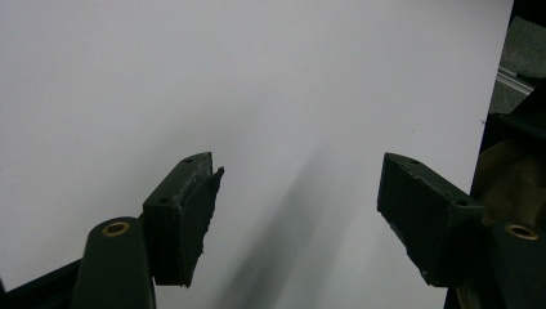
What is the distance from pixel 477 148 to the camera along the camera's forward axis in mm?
187

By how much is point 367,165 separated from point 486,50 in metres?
0.17

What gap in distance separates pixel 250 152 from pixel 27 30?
0.561 ft

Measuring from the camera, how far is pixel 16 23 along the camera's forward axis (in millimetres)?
186

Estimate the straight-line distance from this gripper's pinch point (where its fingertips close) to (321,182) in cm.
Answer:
5.2

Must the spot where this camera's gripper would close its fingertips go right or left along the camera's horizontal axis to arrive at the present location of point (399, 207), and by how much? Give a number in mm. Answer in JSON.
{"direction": "right", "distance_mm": 30}

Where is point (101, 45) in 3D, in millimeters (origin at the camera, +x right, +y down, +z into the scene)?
(-116, -73, 186)

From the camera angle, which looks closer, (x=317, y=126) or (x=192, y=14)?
(x=317, y=126)

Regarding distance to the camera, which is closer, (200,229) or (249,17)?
(200,229)

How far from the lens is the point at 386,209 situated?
0.309 feet

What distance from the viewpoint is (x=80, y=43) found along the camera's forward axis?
18.5 centimetres

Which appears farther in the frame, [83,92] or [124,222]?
[83,92]

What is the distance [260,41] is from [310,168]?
4.12 inches

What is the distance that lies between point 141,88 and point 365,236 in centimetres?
16.0

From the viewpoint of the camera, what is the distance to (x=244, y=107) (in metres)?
0.18

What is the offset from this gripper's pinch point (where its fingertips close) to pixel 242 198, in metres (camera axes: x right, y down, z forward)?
(-0.026, 0.016, 0.038)

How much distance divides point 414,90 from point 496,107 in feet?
3.83

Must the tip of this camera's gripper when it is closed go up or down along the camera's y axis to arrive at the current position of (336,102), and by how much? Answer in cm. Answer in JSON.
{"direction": "up", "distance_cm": 4.3}

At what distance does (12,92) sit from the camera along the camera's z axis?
16.2 centimetres

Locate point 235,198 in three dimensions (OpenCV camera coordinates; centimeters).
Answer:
(-2.1, 2.4, 15.1)

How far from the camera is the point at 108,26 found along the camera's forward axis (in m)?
0.20

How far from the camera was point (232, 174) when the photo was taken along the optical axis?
0.16 meters

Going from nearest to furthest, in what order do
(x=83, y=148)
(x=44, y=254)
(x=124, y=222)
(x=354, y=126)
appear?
1. (x=124, y=222)
2. (x=44, y=254)
3. (x=83, y=148)
4. (x=354, y=126)

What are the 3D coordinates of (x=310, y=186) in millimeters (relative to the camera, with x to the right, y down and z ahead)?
(21, 18, 160)

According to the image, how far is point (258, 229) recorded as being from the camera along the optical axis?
0.14 meters

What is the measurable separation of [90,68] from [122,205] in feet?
0.32

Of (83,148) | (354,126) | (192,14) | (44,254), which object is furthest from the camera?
(192,14)
